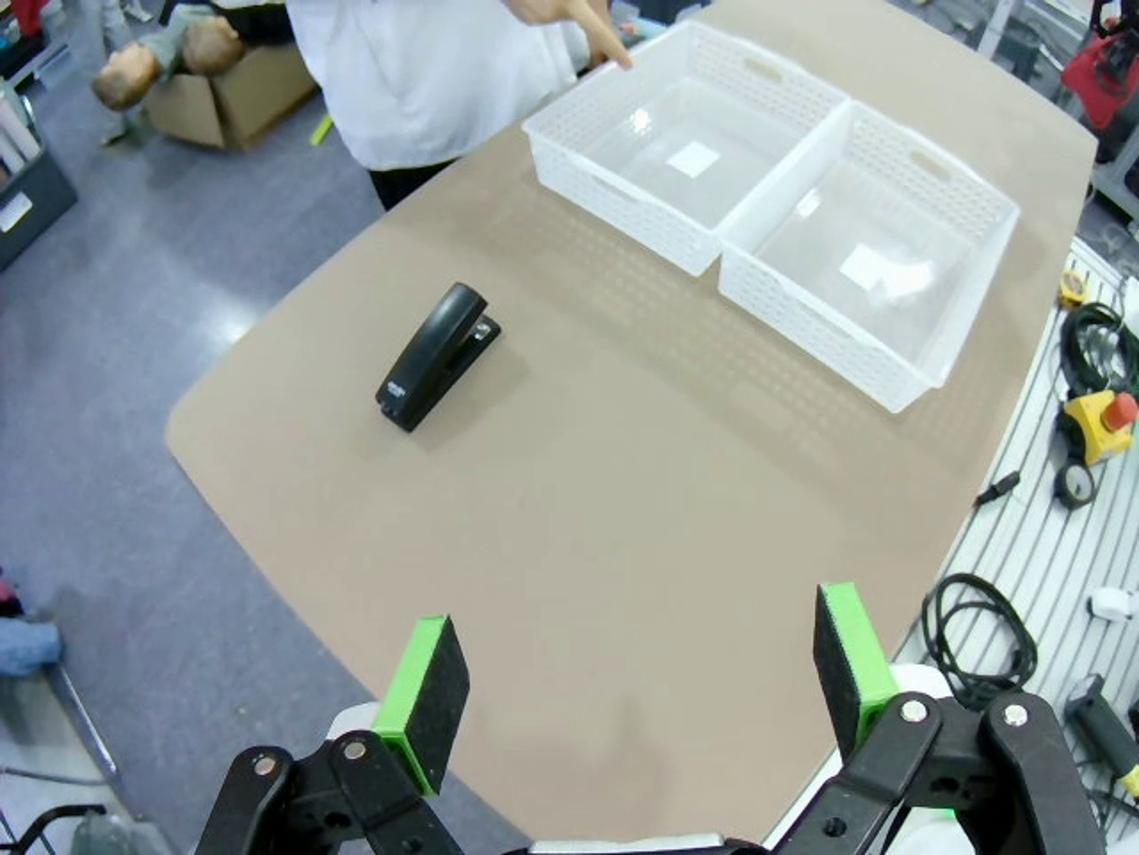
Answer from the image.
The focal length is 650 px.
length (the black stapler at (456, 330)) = 115 mm
